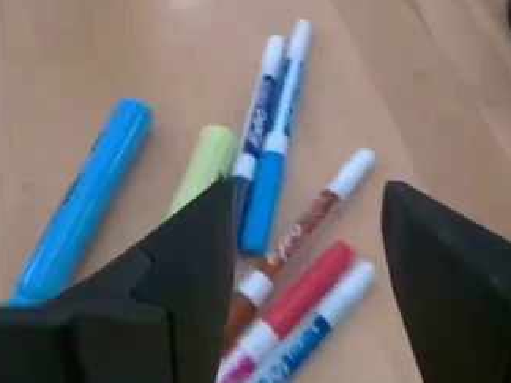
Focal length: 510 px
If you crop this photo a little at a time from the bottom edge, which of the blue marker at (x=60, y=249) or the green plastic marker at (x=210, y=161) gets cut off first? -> the blue marker
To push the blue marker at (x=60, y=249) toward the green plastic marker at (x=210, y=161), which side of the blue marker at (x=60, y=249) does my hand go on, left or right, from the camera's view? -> left
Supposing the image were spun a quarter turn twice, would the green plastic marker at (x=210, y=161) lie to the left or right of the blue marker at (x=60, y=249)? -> left
